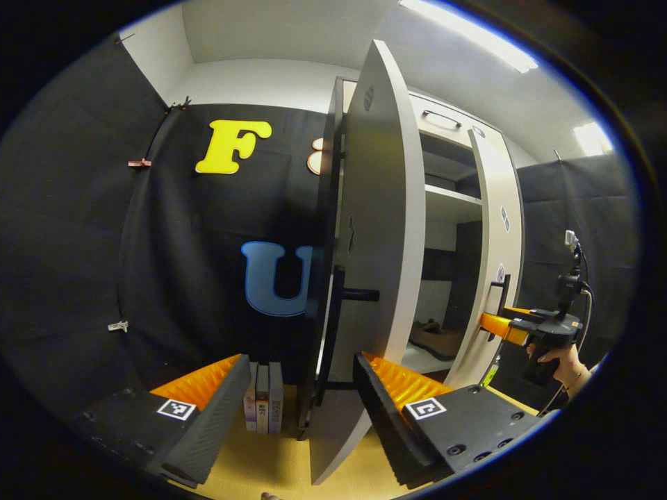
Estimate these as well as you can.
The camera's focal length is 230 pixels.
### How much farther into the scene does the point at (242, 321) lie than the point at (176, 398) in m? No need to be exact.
0.78 m, approximately.

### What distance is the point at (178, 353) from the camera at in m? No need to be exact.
Somewhere near 0.71 m.

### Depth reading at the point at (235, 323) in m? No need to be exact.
The depth is 0.84 m.

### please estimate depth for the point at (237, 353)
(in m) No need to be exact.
Around 0.83 m.

